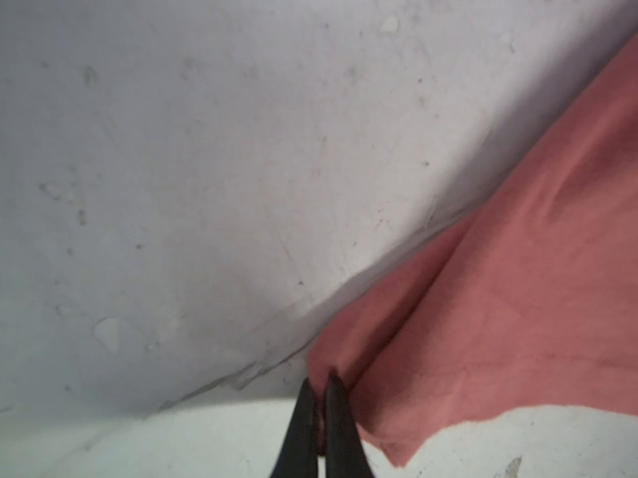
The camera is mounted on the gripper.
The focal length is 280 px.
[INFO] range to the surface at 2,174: 62 mm.
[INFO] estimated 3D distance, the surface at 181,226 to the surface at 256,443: 80 mm.
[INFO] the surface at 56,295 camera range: 72 mm.
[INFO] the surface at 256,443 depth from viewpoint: 102 mm.
